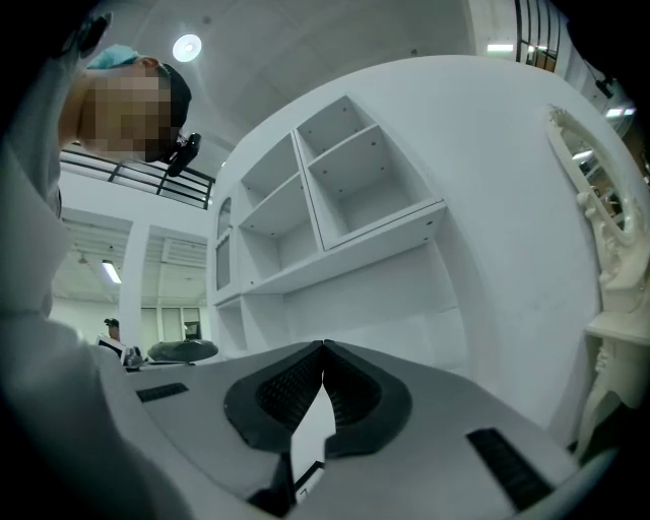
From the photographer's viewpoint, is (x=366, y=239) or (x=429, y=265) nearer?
(x=366, y=239)

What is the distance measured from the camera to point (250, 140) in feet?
5.00

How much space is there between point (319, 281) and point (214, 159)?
4.25m

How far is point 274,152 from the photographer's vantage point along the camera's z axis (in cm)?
64.9

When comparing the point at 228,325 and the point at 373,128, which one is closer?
the point at 373,128

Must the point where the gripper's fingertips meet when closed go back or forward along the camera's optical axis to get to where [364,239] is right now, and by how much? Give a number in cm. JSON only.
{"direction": "forward", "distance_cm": 22.5}

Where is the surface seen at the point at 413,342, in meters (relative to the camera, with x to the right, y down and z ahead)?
(0.299, 0.272, 0.451)

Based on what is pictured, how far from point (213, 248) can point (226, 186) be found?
4.349 ft

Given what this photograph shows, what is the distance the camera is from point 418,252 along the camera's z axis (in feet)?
1.60

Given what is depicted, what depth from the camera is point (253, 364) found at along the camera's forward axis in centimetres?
7.1

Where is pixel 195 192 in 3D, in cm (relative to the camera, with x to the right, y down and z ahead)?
(-213.5, -116.0, 192.9)

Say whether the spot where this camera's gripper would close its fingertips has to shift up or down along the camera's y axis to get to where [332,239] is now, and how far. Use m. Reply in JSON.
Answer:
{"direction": "up", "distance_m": 0.117}

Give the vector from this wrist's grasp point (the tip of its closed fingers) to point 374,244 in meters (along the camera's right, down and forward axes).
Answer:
(0.125, -0.100, 0.262)

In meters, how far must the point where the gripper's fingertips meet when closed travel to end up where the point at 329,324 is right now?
0.57

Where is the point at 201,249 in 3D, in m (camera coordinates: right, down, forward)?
(-2.055, -0.233, 2.123)

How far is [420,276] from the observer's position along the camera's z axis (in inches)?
18.65

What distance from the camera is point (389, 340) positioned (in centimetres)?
49.7

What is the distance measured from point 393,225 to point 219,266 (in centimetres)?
80.0

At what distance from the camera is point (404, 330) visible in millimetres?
475

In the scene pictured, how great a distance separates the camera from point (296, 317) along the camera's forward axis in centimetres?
73.8

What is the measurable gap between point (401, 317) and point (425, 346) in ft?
0.43

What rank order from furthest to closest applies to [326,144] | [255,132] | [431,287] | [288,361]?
[255,132] → [326,144] → [431,287] → [288,361]

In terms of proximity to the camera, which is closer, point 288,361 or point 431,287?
point 288,361

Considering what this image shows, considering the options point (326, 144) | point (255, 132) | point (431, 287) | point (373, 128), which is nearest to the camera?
point (373, 128)

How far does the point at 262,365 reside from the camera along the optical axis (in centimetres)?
7.2

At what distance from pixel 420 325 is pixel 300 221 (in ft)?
2.26

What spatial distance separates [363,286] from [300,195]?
1.442ft
